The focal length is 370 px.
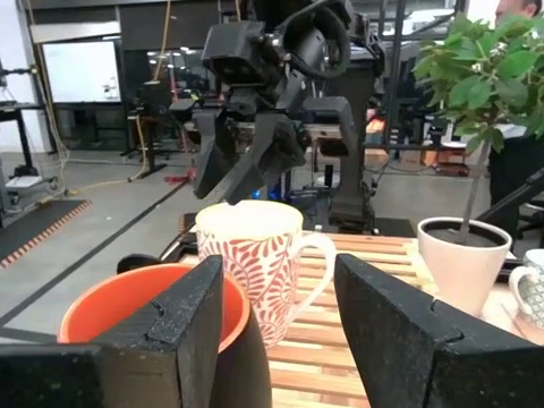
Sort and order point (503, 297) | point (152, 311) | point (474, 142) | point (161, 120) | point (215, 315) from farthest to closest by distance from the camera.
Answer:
point (161, 120) > point (503, 297) > point (474, 142) > point (215, 315) > point (152, 311)

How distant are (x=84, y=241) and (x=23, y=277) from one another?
58.0cm

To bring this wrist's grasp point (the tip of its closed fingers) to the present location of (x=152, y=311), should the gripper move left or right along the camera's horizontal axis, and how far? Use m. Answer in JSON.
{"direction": "left", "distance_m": 0.025}

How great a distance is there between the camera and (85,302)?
17.9cm

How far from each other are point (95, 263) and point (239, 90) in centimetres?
251.8

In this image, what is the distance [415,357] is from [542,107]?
58.0 cm

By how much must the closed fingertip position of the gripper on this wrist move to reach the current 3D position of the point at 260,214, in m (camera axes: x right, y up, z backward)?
(-0.012, 0.012, -0.173)

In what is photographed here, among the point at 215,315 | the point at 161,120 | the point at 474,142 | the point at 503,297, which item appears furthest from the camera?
the point at 161,120

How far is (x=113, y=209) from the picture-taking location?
11.582 feet

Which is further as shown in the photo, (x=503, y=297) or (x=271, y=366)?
(x=503, y=297)

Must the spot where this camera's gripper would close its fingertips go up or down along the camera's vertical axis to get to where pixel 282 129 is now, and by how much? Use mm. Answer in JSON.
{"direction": "up", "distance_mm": 84}

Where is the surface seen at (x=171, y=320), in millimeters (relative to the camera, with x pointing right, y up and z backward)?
(-18, -21, -65)

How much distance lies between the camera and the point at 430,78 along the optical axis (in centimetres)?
60.1

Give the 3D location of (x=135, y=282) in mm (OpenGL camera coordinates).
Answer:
(-77, -44, -200)

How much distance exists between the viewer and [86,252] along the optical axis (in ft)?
8.687

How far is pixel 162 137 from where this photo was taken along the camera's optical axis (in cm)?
514.5

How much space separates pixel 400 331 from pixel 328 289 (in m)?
0.368

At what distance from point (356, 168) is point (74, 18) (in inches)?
219.97

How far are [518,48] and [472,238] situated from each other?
0.302m

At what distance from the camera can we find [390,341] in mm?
75

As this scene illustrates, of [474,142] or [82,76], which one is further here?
[82,76]

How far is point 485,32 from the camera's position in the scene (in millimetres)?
529

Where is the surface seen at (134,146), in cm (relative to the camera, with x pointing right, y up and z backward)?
(-202.3, 83.7, -523.7)

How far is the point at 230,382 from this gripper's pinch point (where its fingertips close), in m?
0.072

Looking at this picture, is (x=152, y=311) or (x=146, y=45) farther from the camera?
(x=146, y=45)

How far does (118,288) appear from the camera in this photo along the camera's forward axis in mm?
195

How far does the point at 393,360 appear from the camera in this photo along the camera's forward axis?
74 millimetres
